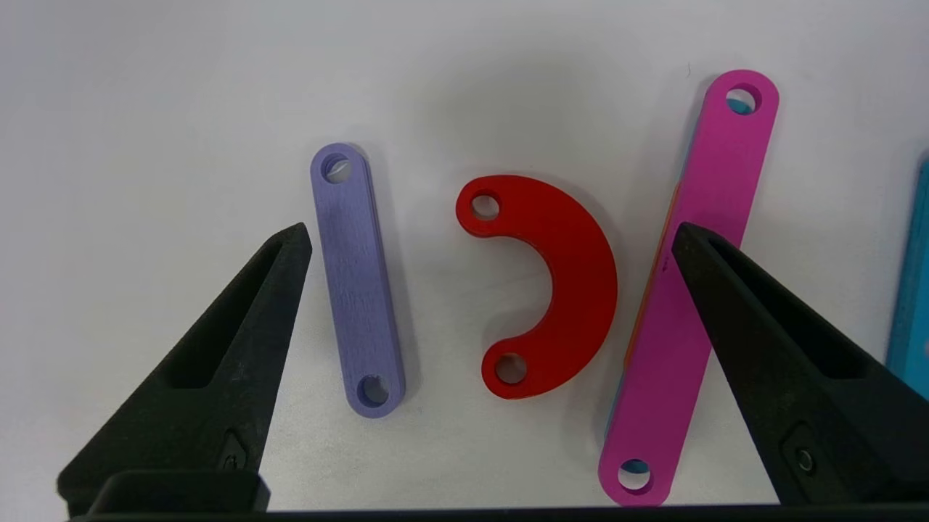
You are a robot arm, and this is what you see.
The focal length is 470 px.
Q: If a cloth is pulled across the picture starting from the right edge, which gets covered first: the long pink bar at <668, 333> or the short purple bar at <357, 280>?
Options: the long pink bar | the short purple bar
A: the long pink bar
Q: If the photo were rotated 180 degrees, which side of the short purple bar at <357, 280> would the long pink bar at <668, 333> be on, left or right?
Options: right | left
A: left
